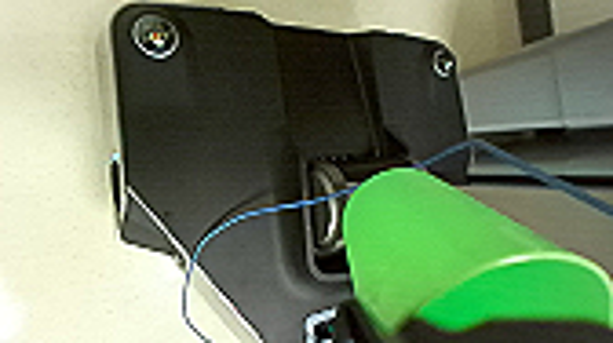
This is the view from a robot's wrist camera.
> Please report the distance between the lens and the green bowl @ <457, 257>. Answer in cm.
~14.2 cm
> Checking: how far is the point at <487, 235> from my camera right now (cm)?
~14.9 cm
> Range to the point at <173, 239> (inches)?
~16.6 in
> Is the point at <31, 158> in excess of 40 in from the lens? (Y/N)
N
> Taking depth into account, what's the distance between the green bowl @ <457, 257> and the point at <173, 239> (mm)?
~368 mm
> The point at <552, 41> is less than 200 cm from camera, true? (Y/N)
Y
